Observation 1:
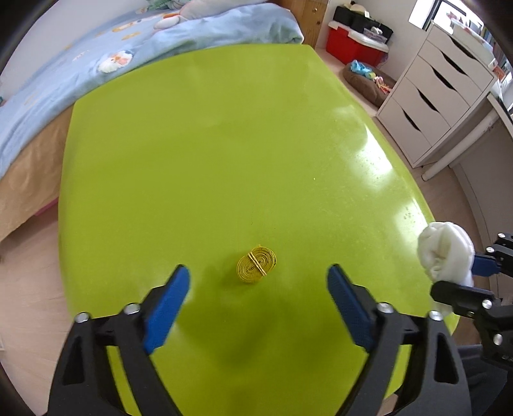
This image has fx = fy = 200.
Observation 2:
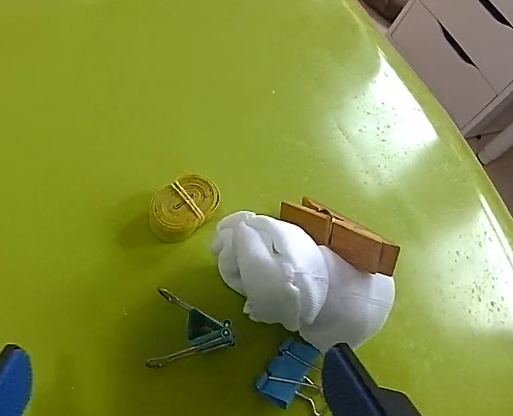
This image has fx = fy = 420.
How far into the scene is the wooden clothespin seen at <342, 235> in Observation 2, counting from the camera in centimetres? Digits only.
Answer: 15.0
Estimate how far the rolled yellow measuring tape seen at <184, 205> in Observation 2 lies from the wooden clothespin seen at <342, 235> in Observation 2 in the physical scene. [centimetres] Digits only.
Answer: 6.2
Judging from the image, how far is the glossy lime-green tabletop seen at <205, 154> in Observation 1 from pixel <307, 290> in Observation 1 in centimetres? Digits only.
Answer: 15.2
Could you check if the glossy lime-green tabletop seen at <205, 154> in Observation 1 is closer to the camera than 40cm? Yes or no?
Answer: Yes
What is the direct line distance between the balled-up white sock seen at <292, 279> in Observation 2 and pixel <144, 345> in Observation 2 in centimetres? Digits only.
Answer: 6.1
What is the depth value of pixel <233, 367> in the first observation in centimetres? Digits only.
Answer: 11.7
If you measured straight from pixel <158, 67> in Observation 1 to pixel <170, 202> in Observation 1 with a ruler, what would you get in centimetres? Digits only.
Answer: 28.1
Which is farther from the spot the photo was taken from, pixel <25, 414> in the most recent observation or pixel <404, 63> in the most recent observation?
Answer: pixel <404, 63> in the most recent observation
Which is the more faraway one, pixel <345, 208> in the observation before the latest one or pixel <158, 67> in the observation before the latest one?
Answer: pixel <158, 67> in the observation before the latest one
